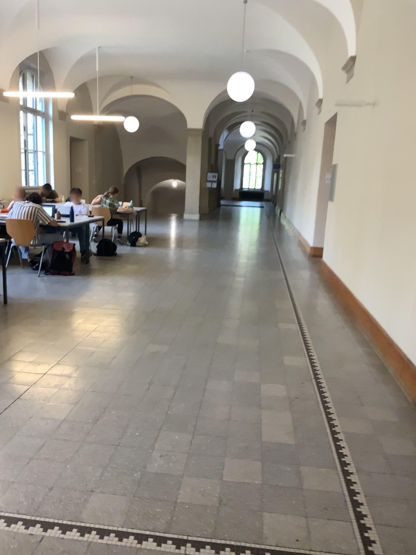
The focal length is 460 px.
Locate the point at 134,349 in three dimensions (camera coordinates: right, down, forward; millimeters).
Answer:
(-629, 671, 3996)

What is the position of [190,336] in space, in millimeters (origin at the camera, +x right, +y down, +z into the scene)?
(-156, 612, 4375)

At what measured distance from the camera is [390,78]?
4340mm

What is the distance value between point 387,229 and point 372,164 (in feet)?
2.59

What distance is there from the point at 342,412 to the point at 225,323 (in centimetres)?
189

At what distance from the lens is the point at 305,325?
15.9 feet

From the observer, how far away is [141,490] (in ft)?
7.28

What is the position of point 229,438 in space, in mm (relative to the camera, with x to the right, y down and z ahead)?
(133, 979, 2719)

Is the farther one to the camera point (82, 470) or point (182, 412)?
point (182, 412)

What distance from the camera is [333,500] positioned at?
2.21m

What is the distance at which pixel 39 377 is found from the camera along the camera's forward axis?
3375mm

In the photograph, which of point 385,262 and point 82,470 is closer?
point 82,470

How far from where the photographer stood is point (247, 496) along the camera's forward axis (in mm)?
2199

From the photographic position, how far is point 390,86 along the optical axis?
4348 millimetres

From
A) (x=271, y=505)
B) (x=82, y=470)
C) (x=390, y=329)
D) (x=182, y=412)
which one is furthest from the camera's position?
(x=390, y=329)

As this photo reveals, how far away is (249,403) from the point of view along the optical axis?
3.16 metres

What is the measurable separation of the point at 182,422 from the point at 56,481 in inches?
33.4

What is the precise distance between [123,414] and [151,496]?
81 centimetres

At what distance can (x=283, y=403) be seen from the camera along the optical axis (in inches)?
125

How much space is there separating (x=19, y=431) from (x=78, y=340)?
4.95 ft

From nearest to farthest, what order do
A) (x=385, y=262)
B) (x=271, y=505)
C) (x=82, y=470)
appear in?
1. (x=271, y=505)
2. (x=82, y=470)
3. (x=385, y=262)

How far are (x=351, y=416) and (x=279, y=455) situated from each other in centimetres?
72
